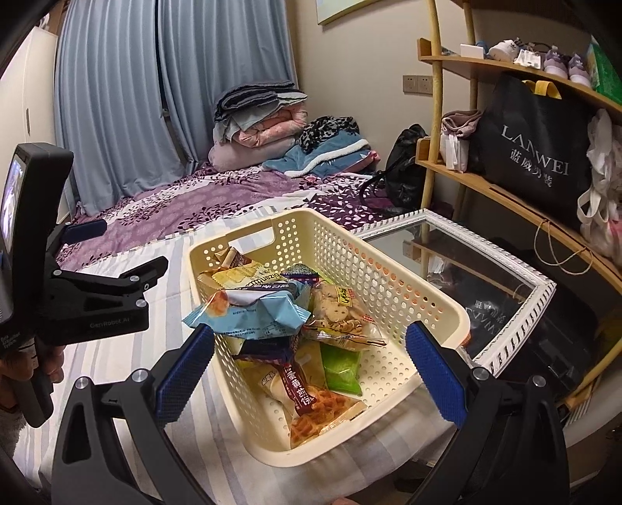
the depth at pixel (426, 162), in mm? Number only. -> 565
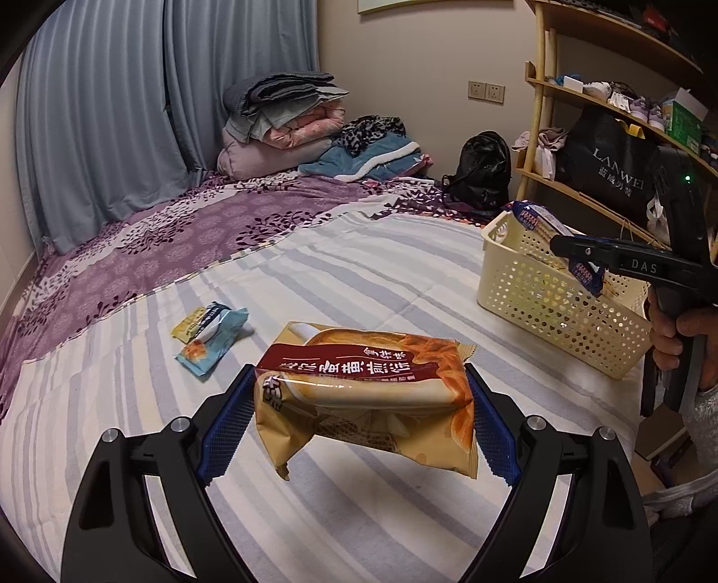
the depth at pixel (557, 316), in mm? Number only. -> 269
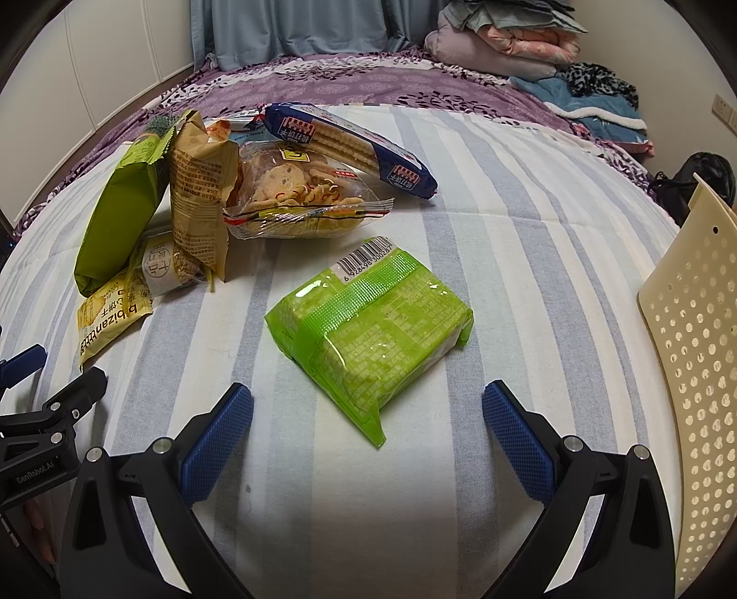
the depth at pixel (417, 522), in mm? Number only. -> 80
